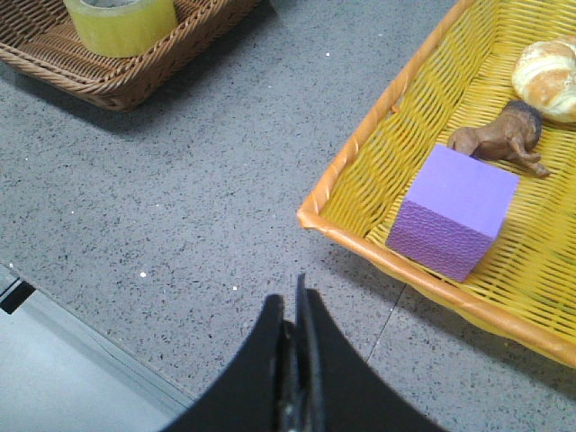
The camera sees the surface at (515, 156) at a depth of 38.6 cm.
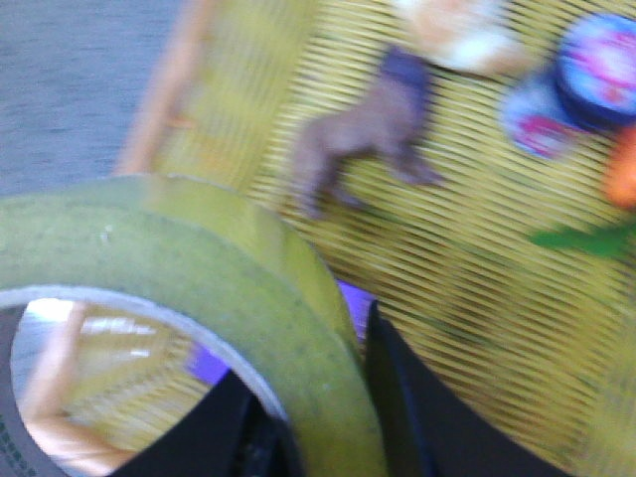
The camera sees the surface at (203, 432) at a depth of 7.2 cm.
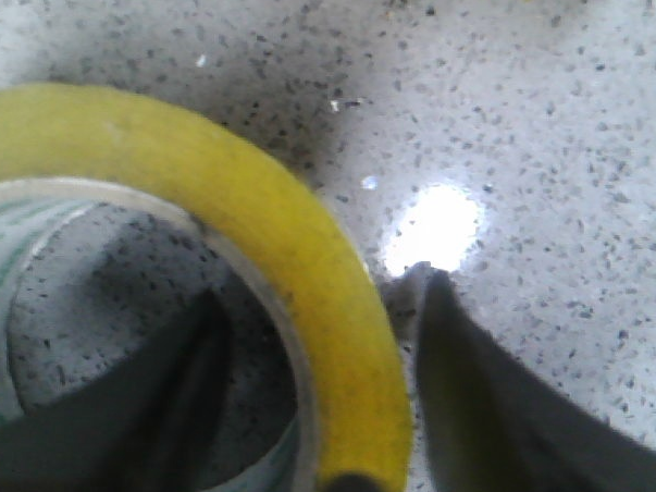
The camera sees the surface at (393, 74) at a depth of 12.9 cm.
